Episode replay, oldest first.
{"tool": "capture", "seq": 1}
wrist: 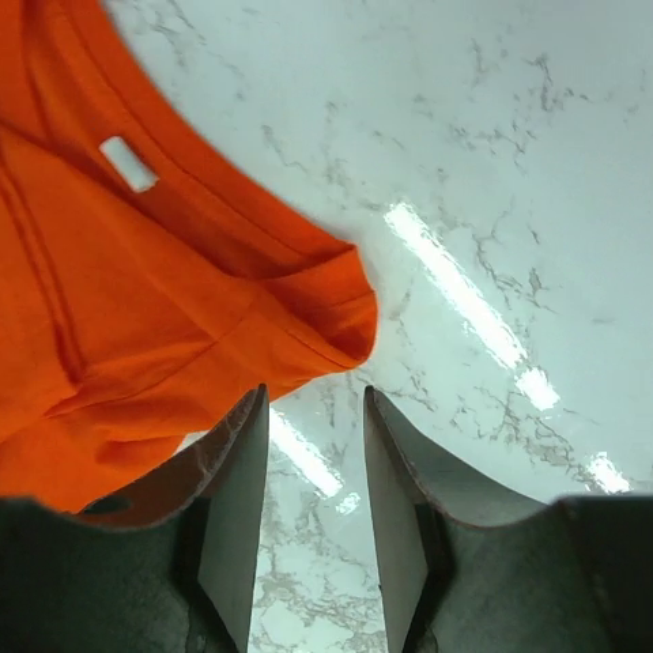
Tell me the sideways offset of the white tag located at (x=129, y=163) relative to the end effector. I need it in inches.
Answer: Best guess: 3.3 inches left.
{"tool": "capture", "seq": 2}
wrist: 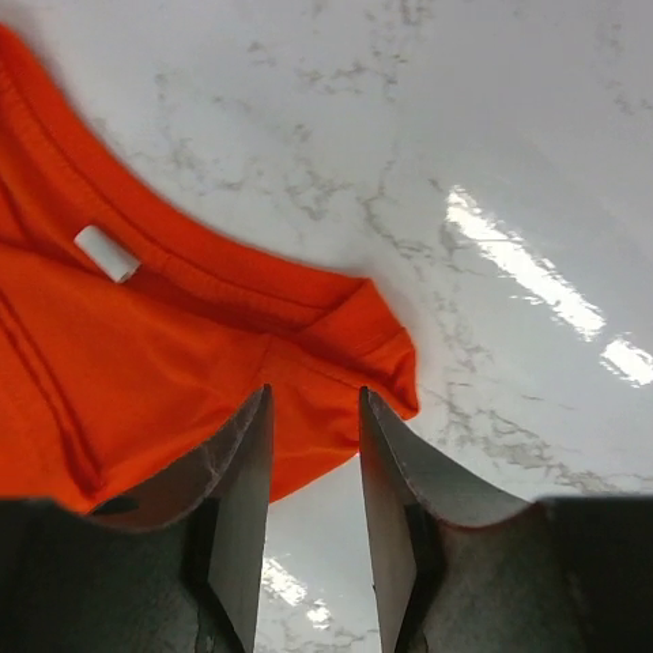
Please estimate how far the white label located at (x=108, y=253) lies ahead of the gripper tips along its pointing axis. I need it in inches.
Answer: Something like 3.3 inches.
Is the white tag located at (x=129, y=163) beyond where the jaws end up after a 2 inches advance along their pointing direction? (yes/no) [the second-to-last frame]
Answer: Yes.
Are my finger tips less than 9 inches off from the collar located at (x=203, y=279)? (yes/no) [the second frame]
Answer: Yes.
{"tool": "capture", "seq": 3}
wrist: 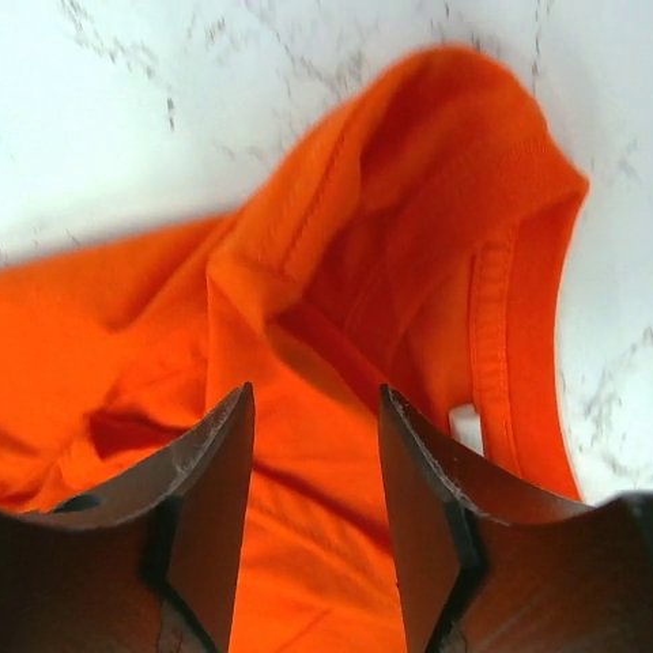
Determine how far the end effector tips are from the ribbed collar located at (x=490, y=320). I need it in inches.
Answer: My estimate: 2.7 inches.
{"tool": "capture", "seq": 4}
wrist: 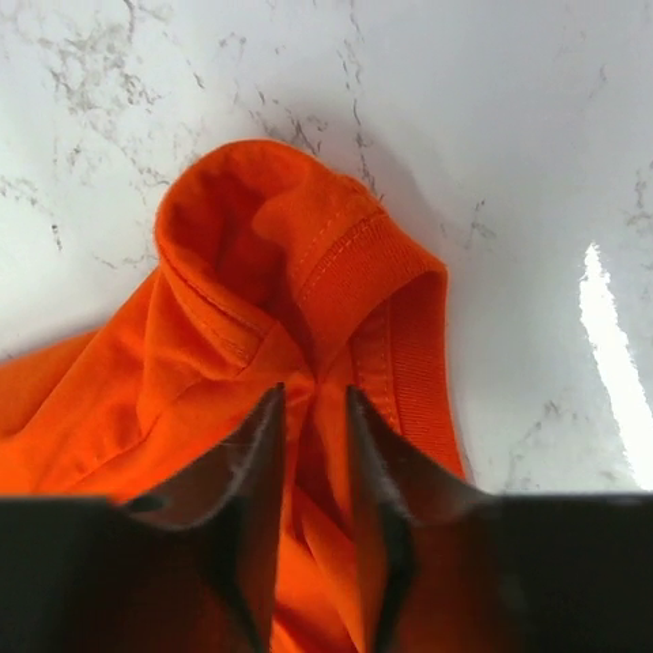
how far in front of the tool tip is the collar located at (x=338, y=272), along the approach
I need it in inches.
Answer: 0.9 inches along the approach axis.
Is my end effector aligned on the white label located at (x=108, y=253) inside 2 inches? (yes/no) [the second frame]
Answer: No.
